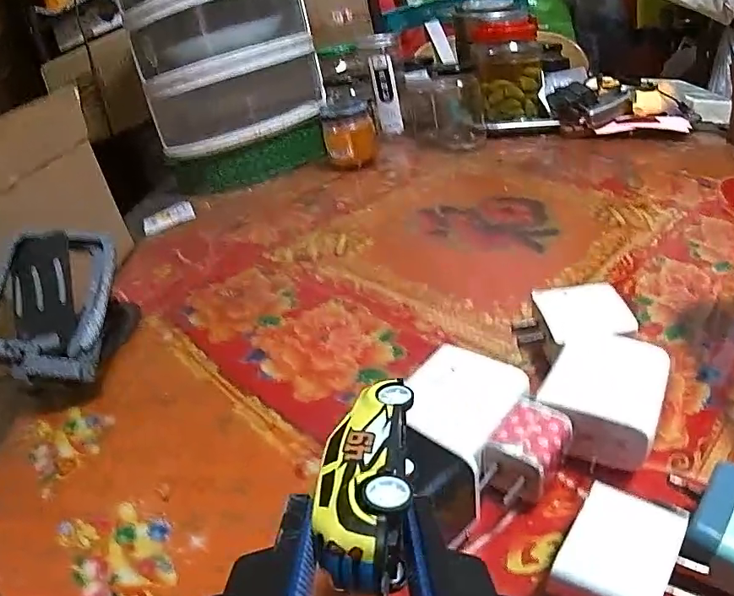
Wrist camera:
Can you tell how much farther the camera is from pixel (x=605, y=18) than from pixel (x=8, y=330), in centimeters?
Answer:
80.1 cm
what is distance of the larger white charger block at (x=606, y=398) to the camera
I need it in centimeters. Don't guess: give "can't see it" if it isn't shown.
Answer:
21.3 cm
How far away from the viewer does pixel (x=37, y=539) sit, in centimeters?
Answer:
24.5 cm
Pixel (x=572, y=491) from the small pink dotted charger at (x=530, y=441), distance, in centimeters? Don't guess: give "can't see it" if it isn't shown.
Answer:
4.4 cm
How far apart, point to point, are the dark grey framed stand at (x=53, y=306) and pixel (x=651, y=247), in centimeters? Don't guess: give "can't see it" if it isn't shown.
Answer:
49.5 cm
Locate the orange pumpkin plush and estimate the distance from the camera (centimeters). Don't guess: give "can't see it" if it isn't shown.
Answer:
can't see it
